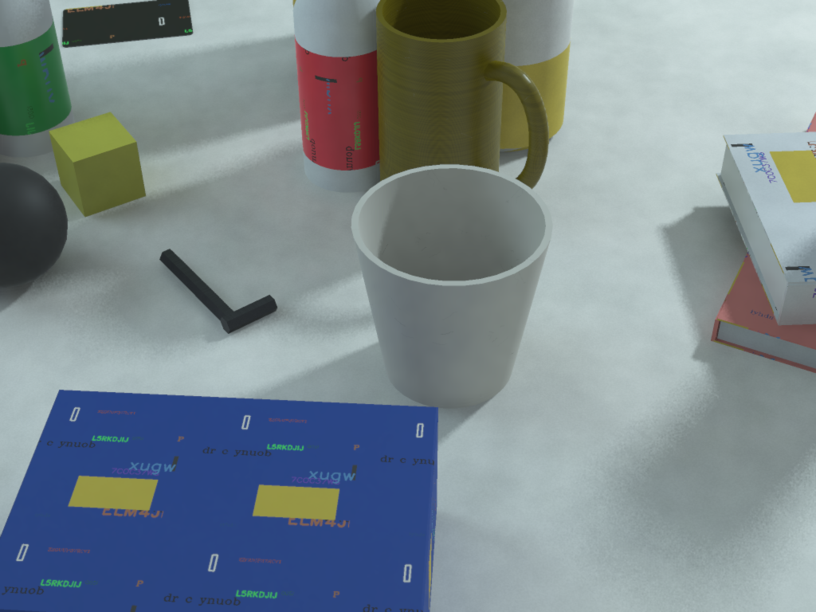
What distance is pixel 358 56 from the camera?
644mm

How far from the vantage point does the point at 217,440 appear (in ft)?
1.546

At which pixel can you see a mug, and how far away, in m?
[449,87], 0.612 m

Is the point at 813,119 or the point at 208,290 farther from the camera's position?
the point at 813,119

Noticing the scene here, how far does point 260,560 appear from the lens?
1.406 feet

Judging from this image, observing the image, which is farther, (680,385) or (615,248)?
(615,248)

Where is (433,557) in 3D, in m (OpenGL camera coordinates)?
(0.010, -0.102, -0.506)

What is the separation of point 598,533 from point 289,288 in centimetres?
21.1

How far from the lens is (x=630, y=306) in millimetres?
623

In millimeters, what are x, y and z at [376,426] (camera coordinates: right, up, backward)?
(-12, -46, -476)

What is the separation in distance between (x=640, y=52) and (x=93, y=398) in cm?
47.2

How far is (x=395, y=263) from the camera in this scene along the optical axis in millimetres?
582

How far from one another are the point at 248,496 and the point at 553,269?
0.252 meters

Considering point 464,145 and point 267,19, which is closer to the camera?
point 464,145

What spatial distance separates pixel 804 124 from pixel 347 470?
424 mm

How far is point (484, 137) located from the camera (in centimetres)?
64.1

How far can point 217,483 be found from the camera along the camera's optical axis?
0.455 m

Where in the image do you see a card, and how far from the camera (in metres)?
(126, 22), 0.848 metres

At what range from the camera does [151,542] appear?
17.11 inches
